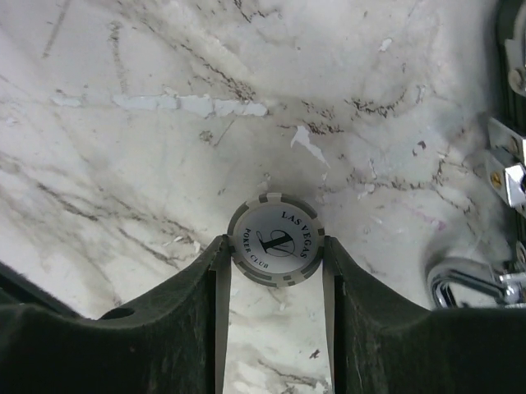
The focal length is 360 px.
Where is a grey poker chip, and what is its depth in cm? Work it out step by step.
Location: (275, 233)
Edge pixels: (229, 240), (323, 240)
Size in the image = 323 - 229 = 94 px
Actual size ≈ 3.7 cm
Depth = focal length * actual size / size in the image = 360 * 3.7 / 94 = 14.2 cm
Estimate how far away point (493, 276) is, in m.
0.130
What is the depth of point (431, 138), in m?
0.133
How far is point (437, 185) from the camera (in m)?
0.143
